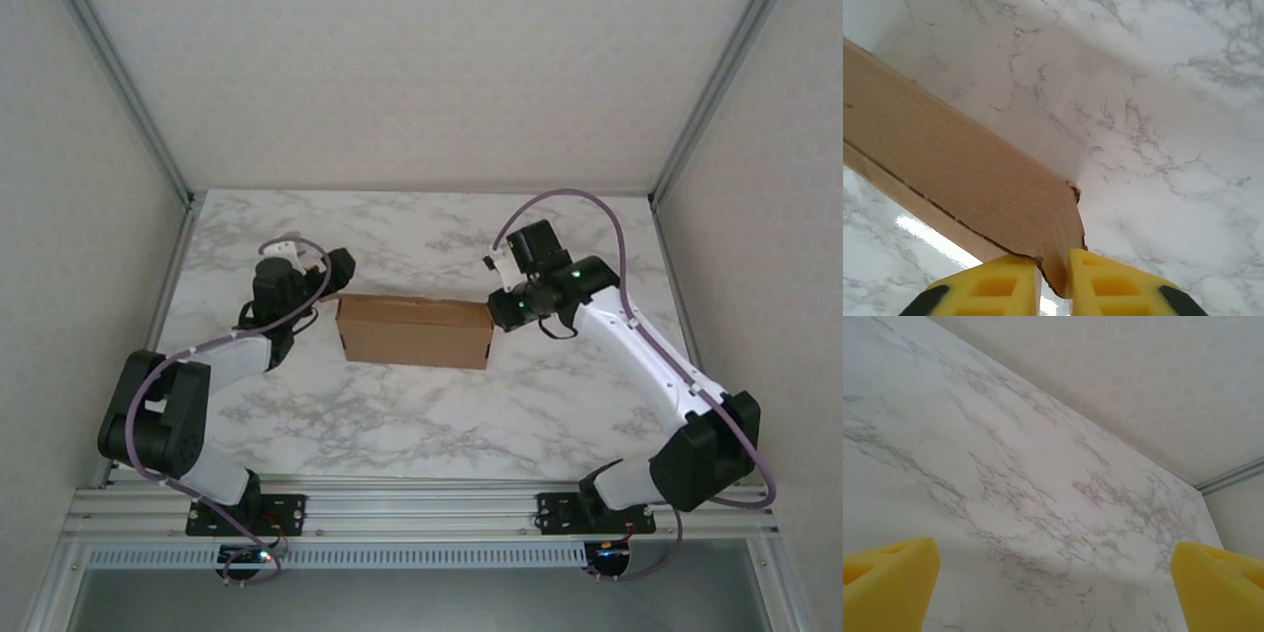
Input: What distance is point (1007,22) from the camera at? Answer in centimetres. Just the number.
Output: 29
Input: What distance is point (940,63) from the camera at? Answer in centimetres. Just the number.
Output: 29
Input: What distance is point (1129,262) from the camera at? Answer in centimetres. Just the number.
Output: 27
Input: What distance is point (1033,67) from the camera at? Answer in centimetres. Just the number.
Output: 29
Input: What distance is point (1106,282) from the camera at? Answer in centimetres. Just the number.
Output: 7
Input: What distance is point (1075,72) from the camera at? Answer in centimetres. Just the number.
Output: 28
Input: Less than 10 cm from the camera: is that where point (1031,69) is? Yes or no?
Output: No
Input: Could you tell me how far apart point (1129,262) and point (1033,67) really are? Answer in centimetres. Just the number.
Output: 23
